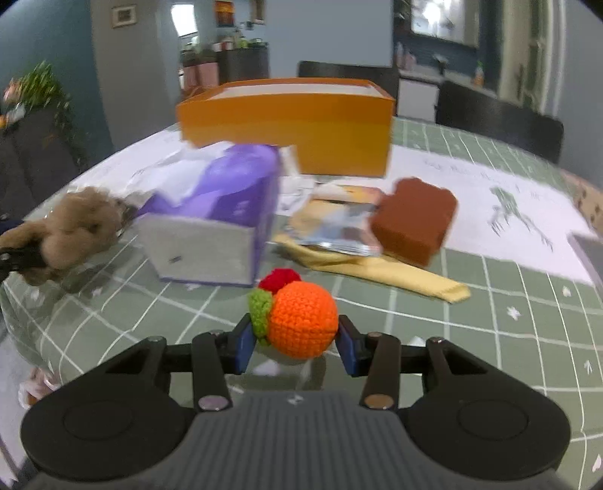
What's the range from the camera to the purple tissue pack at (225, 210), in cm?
19.0 cm.

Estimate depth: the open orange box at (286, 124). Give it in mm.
339 mm.

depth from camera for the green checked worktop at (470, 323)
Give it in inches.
7.5 in.

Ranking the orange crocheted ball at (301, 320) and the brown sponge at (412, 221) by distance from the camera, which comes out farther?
The brown sponge.

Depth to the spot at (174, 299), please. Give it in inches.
8.7 in.

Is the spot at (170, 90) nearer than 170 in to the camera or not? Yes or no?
Yes.

